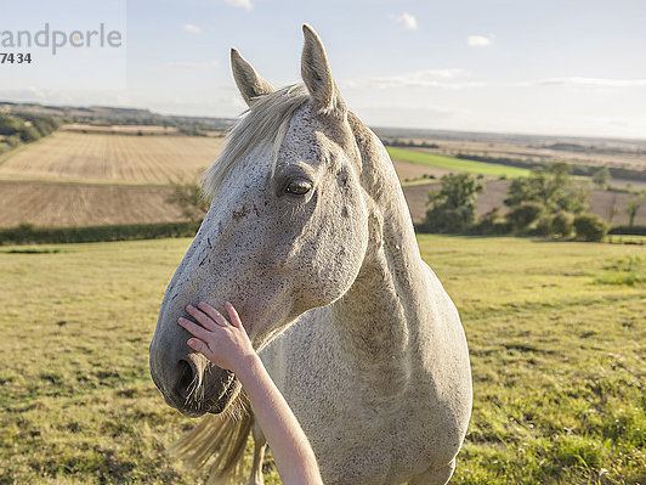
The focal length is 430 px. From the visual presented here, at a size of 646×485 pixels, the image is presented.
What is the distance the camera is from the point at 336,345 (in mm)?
2247

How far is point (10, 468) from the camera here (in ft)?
13.5

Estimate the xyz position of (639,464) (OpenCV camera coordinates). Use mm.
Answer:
(2330, 1638, 3241)

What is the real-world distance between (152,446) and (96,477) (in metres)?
0.62

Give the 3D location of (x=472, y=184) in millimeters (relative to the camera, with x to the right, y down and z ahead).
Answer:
(16877, -6587, 48854)

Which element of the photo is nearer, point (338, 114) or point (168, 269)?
point (338, 114)

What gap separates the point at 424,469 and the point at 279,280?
1.71 m

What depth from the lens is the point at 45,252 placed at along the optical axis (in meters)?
25.2

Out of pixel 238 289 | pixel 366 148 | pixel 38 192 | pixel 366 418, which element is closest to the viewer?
pixel 238 289

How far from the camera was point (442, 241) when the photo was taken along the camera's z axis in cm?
3388

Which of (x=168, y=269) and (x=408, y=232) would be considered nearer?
(x=408, y=232)

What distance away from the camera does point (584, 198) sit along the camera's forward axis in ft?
177

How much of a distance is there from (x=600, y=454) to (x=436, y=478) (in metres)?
1.87

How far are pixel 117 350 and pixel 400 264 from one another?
7605 mm

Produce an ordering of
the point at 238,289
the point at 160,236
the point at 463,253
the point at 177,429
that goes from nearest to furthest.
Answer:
the point at 238,289 → the point at 177,429 → the point at 463,253 → the point at 160,236

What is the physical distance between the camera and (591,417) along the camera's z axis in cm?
443

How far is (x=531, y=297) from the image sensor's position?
11559 mm

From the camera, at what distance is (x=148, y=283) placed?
15204 mm

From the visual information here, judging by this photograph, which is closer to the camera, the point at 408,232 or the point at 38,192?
the point at 408,232

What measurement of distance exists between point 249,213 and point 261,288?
265mm

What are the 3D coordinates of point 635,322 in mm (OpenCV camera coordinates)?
(5956, 1527, 8378)

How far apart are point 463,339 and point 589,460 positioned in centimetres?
192

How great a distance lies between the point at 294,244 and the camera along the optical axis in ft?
4.93
